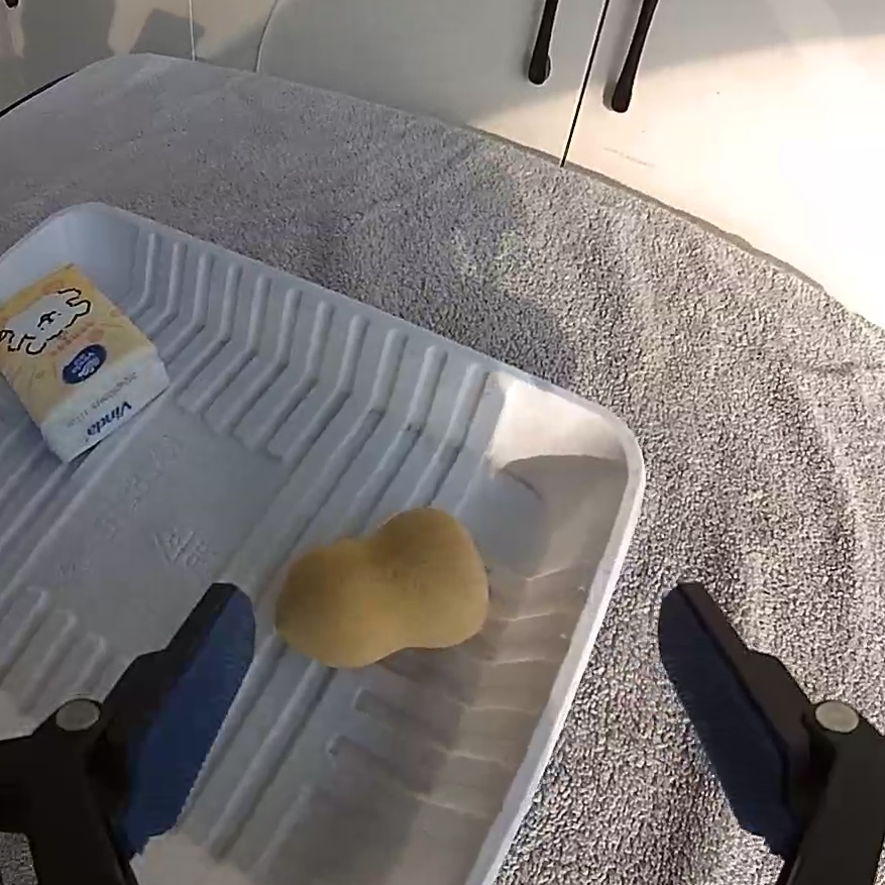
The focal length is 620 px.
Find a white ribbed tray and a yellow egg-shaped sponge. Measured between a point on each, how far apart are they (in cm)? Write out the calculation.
White ribbed tray: pixel (331, 858), depth ≈ 13.7 cm
Yellow egg-shaped sponge: pixel (410, 584), depth ≈ 15.4 cm
Difference in the image plane ≈ 8.1 cm
Depth difference = 15.4 − 13.7 = 1.7 cm
Straight-line distance = √(difference in the image plane² + depth difference²) = √(8.1² + 1.7²) = 8.3 cm
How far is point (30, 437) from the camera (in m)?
0.199
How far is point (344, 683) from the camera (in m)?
0.168
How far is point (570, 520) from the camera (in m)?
0.195
